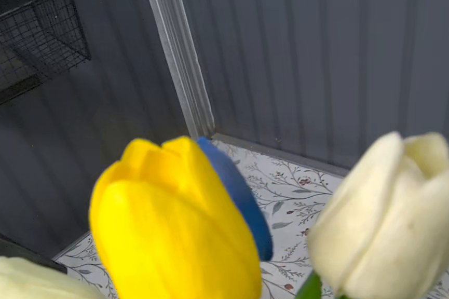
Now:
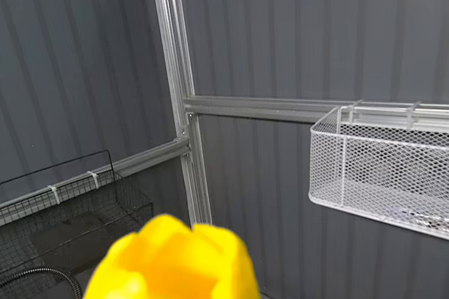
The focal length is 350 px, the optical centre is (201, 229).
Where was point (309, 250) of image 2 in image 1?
[338, 44]
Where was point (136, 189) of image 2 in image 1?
[68, 1]
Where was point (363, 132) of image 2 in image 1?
out of view
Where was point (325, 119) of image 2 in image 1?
out of view
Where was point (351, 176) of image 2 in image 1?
out of view
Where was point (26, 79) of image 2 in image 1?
out of view
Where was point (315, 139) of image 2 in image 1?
out of view
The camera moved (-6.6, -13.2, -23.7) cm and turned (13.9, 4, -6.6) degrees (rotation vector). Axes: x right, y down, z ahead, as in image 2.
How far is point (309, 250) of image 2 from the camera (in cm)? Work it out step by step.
Match in image 1: (338, 44)
Lens distortion: small, but non-square pixels can throw off triangulation
Estimated depth ≈ 75.4 cm
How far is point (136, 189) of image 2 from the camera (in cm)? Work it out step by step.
Match in image 1: (68, 1)
Lens distortion: small, but non-square pixels can throw off triangulation
Estimated depth ≈ 86.4 cm
